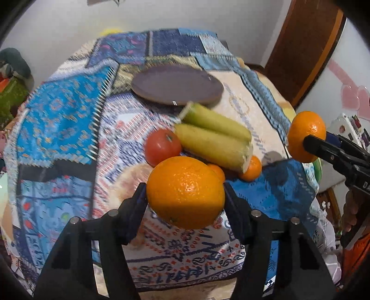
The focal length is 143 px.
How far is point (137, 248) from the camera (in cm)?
11.6
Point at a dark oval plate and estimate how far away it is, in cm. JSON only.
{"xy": [177, 87], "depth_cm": 28.6}
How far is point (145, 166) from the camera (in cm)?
17.3
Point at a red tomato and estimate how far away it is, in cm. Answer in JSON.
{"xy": [163, 147], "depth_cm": 16.0}
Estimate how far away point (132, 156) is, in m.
0.188
